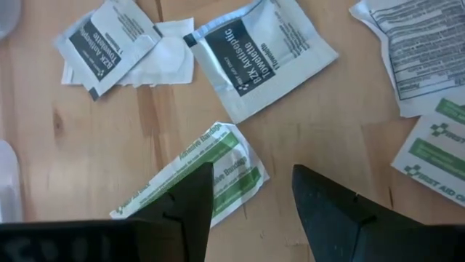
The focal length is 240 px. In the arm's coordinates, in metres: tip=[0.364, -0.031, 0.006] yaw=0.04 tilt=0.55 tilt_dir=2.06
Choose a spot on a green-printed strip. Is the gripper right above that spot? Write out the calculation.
Green-printed strip: pixel (429, 152)
Spot straight below the gripper: (257, 174)
Offset right in the picture ~ 0.071 m
Offset up in the picture ~ 0.009 m
Picture right, in the arm's axes = (cos(yaw), sin(yaw)) = (cos(0.04), sin(0.04)) = (0.999, 0.040)
Picture up, in the arm's axes = (-sin(yaw), cos(yaw)) = (-0.040, 0.999)
Move = offset right * picture right + offset up * picture up = 0.071 * (0.999, 0.040) + 0.009 * (-0.040, 0.999) = (0.071, 0.012) m
New position = tip + move = (0.364, -0.031) + (0.071, 0.012) = (0.435, -0.019) m
Length of the move = sqrt(0.071**2 + 0.012**2) = 0.072 m
Lined up (within 0.02 m)? 0.072 >= 0.02, so no
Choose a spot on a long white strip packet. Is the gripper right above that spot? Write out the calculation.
Long white strip packet: pixel (221, 148)
Spot straight below the gripper: (257, 174)
Offset right in the picture ~ -0.019 m
Offset up in the picture ~ 0.013 m
Picture right, in the arm's axes = (cos(yaw), sin(yaw)) = (cos(0.04), sin(0.04)) = (0.999, 0.040)
Picture up, in the arm's axes = (-sin(yaw), cos(yaw)) = (-0.040, 0.999)
Move = offset right * picture right + offset up * picture up = -0.019 * (0.999, 0.040) + 0.013 * (-0.040, 0.999) = (-0.020, 0.012) m
New position = tip + move = (0.364, -0.031) + (-0.020, 0.012) = (0.344, -0.019) m
Length of the move = sqrt((-0.020)**2 + 0.012**2) = 0.023 m
Lined up (within 0.02 m)? 0.023 >= 0.02, so no
